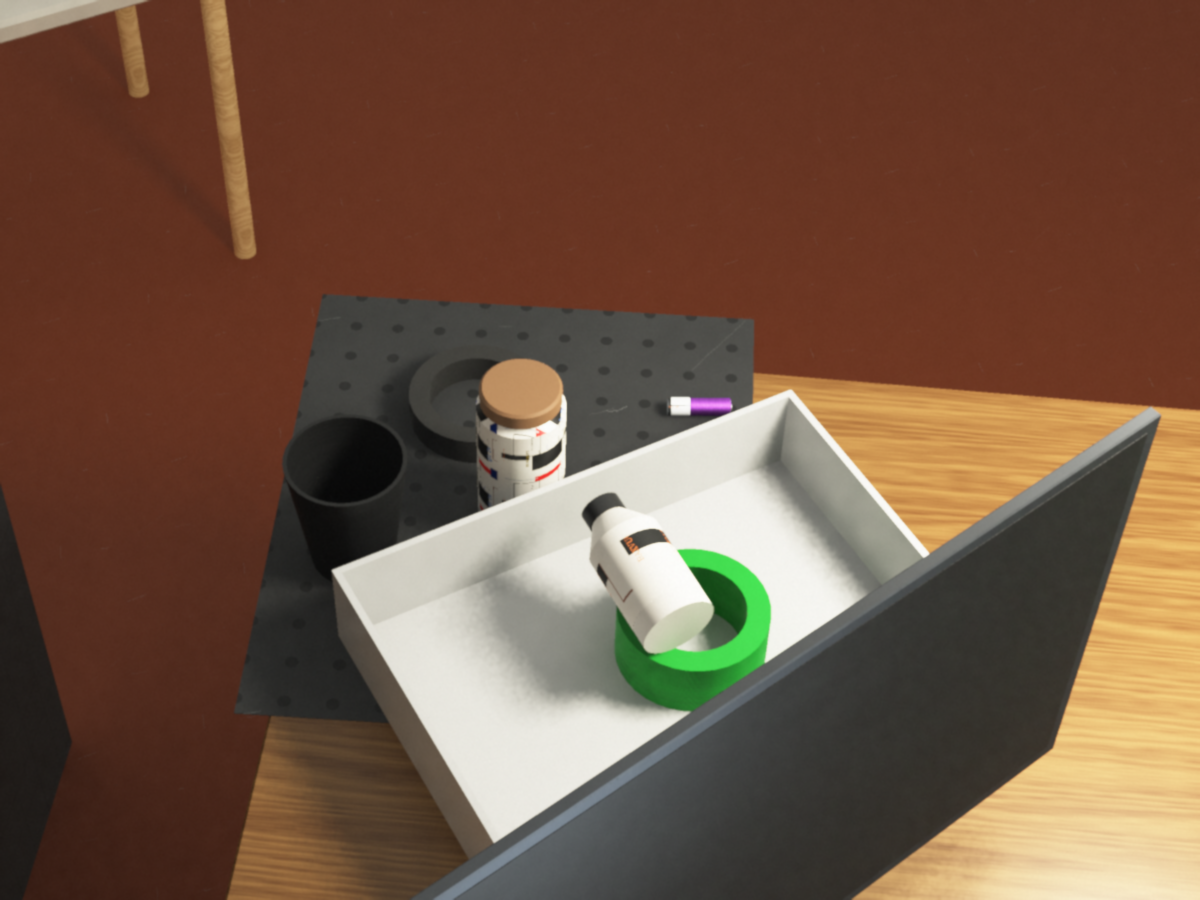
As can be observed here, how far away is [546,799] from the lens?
143.2 cm

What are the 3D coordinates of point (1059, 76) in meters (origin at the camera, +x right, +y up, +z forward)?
(0.667, 0.542, 3.057)

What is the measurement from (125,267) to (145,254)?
0.03 metres

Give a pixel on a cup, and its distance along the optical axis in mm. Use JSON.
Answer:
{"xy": [346, 475], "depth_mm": 1563}

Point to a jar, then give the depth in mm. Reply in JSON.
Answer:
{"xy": [519, 431], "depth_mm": 1495}

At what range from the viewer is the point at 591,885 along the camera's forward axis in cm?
102.3

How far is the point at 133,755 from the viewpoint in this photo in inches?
87.58

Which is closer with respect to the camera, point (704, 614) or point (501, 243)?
point (704, 614)

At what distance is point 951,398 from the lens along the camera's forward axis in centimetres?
170.4

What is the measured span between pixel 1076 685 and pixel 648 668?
1.027 ft

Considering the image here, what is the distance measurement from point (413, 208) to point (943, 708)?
1756 mm

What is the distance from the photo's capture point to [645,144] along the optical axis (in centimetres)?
292.7

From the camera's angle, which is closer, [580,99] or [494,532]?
[494,532]

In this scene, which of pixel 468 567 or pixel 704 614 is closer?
pixel 704 614

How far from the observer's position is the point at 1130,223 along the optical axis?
2.84 meters

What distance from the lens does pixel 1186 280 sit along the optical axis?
109.01 inches

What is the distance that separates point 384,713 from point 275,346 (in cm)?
123.1

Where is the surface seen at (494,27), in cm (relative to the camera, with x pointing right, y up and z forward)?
(-15.5, 62.2, 310.0)

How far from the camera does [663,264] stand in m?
2.76
